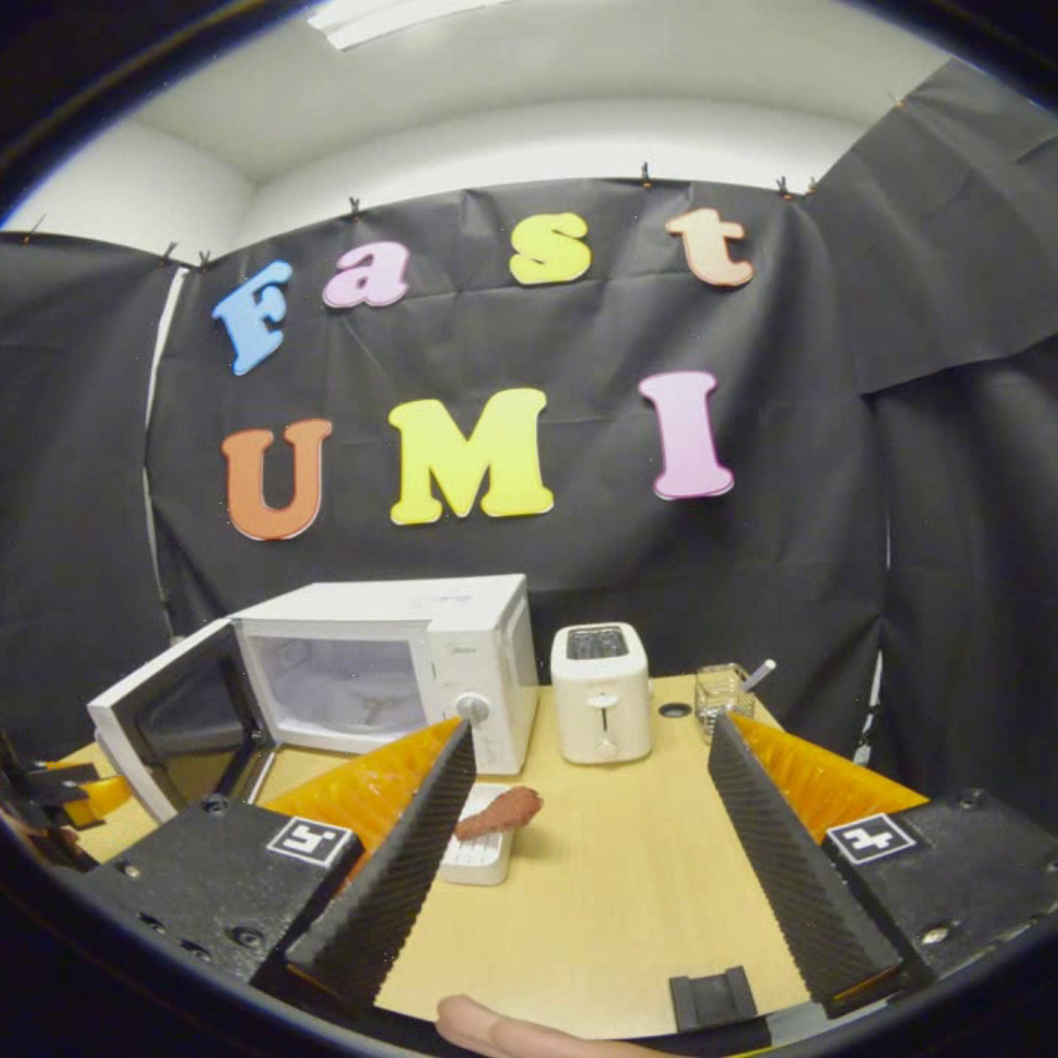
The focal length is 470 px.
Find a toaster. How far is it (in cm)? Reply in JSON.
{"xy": [600, 691], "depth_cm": 57.5}
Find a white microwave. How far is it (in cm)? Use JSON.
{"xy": [453, 647], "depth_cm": 52.6}
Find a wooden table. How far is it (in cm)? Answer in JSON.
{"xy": [600, 897], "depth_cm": 32.3}
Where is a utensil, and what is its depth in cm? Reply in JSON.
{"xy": [719, 694], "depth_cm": 63.2}
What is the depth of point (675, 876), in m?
0.344
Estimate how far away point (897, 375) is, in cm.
75.7
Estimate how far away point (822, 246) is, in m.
0.881
